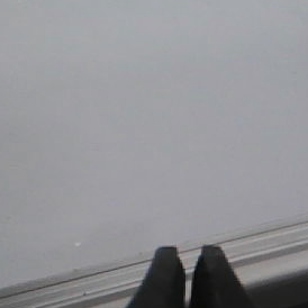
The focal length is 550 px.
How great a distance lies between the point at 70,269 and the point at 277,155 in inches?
3.05

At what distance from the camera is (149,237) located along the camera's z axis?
0.589ft

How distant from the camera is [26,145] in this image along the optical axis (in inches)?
6.93

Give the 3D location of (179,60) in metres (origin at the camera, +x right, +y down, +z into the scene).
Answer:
(0.009, -0.032, 0.186)

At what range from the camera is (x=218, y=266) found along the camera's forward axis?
0.102 m

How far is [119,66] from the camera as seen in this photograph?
0.183 m

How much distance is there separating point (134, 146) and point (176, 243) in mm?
34

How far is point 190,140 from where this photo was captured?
0.605ft

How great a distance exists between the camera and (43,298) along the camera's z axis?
0.173m

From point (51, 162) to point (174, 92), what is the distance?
0.046 metres

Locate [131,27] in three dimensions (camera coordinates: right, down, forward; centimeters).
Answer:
(-0.8, -4.2, 18.4)

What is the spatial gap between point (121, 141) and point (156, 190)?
20 millimetres

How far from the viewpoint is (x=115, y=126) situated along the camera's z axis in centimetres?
18.1

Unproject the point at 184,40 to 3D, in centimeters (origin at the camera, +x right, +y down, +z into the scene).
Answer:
(1.0, -3.8, 18.7)

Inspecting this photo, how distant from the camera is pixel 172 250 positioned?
4.37 inches

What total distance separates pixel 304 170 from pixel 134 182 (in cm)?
5.9

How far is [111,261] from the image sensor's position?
0.582 ft

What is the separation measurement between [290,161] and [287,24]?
1.92 inches
